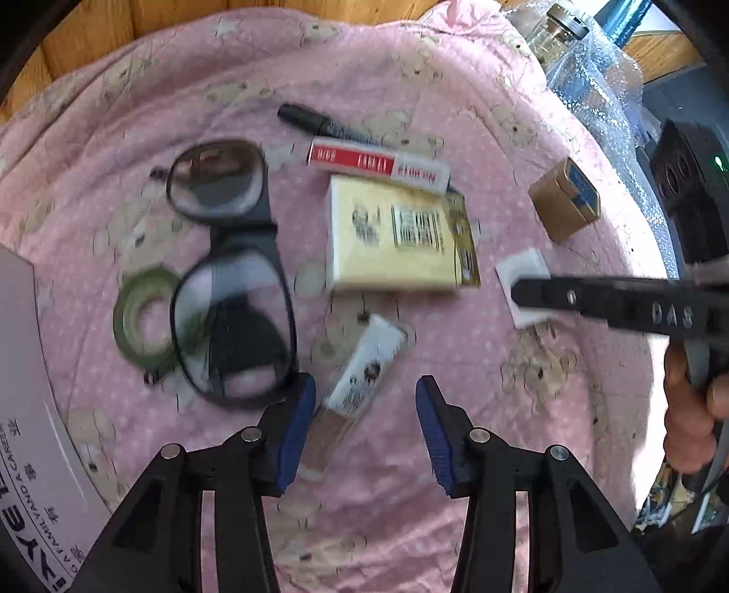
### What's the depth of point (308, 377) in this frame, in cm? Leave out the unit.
10.9

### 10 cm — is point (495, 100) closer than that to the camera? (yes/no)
no

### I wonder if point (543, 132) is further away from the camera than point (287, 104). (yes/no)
yes

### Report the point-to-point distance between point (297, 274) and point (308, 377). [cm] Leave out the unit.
5.0

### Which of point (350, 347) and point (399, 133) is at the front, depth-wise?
point (350, 347)

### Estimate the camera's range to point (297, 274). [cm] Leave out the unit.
13.0

